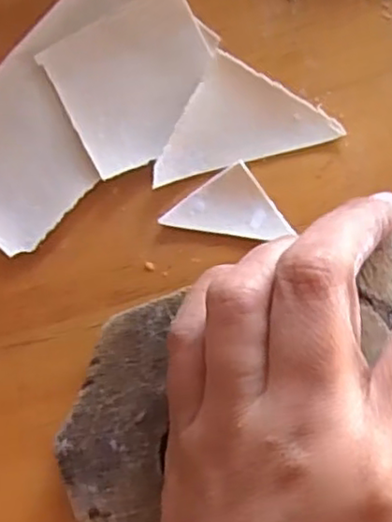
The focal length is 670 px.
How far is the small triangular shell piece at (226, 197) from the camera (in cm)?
21.7
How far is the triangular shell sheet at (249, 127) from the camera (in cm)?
21.8
